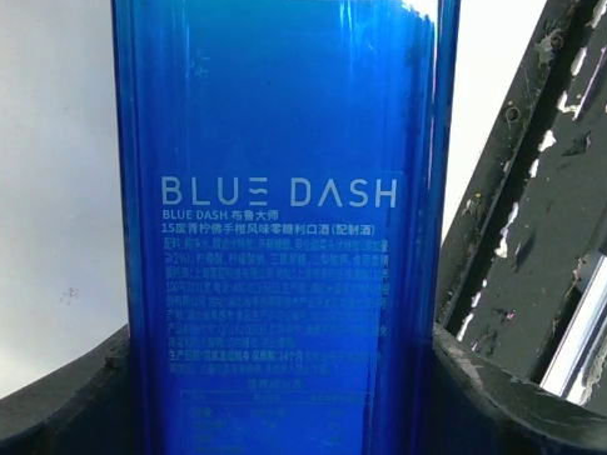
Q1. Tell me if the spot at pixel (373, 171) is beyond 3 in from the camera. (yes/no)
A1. yes

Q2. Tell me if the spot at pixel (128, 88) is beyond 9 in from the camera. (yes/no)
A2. no

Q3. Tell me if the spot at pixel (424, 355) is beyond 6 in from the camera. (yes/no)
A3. no

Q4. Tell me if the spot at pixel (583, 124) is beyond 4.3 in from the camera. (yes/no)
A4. yes

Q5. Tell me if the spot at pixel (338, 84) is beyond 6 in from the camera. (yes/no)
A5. no

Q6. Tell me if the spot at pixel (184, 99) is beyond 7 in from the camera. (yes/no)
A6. no

